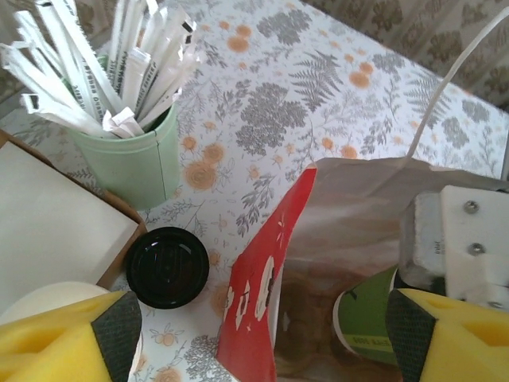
From the viewpoint of someone looking back toward the camera, is the cardboard box near (x=114, y=270) on their right or left?
right
After a horizontal flip (left swapped with right), which half of the image would the black lid be in, left or right?
right
Which edge of the photo, left or right, is the black lid farther from?
right
